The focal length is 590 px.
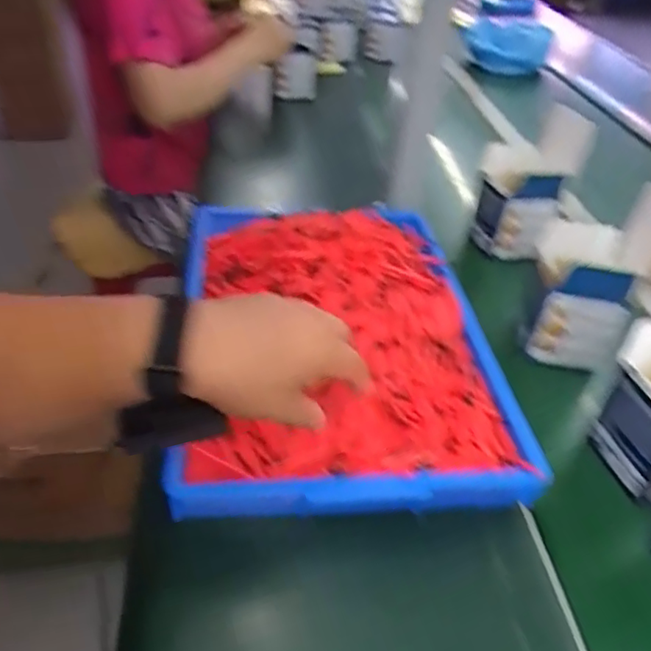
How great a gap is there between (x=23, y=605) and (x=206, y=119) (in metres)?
0.937

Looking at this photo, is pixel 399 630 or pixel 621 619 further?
pixel 621 619

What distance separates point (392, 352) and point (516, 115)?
1.466 m

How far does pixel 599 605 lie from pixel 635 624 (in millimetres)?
29

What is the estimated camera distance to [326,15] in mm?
1314

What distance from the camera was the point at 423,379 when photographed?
0.530m

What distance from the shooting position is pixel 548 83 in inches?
64.44

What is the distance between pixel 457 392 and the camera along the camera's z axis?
0.520 m

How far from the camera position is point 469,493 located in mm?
449

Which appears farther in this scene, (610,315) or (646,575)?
(610,315)

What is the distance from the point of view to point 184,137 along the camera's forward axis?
1.038 m

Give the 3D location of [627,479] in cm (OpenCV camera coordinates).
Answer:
(25.7, 13.2, 49.8)

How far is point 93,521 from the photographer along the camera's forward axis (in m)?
0.994

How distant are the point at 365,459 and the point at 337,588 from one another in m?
0.097

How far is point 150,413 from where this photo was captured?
0.364 metres

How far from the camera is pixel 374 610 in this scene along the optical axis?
415 millimetres

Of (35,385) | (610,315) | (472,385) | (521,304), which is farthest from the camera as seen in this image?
(521,304)

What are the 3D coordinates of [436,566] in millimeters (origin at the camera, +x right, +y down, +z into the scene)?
(82, 177, 429)

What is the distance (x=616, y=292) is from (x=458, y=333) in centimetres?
15.8

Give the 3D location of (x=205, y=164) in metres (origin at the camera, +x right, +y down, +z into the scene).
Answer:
(-0.231, -0.310, 1.128)

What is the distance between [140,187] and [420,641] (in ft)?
3.559

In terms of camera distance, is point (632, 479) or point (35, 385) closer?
point (35, 385)

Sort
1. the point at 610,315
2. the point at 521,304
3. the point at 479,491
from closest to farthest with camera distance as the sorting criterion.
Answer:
the point at 479,491 → the point at 610,315 → the point at 521,304
